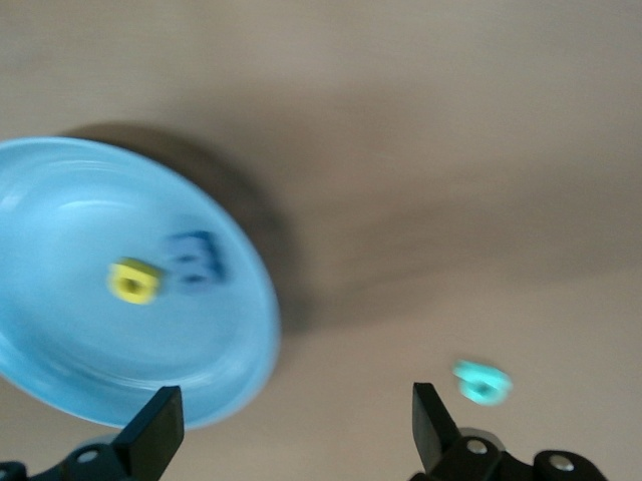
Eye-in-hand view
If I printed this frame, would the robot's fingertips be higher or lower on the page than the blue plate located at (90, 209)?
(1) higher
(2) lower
(2)
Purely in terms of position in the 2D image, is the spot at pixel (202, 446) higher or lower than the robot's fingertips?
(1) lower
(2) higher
(1)
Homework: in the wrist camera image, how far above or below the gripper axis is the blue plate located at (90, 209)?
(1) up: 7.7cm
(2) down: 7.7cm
(1)
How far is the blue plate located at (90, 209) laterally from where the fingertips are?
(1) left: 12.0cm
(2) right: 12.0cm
(1)
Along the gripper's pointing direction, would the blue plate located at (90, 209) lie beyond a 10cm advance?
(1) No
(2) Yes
(1)
